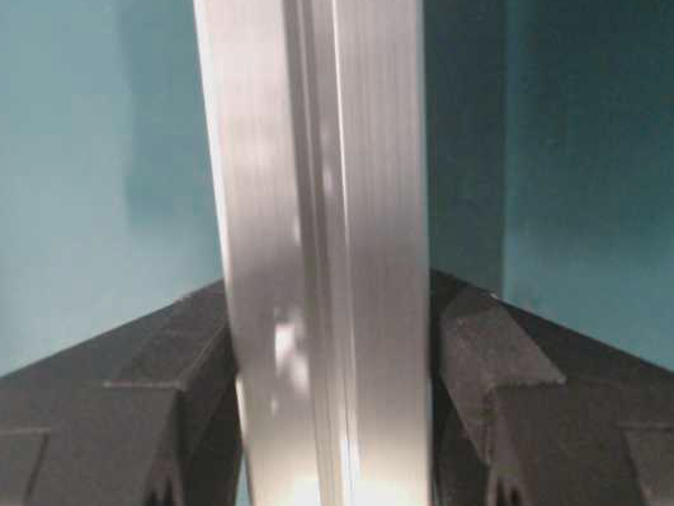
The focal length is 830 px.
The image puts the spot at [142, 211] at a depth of 0.179 metres.
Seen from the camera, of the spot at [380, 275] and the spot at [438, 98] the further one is the spot at [438, 98].
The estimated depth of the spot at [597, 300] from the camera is 0.185 metres.
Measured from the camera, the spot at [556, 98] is 0.169 metres away.
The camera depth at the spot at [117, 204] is 0.179 metres.
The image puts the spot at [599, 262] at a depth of 0.181 metres.
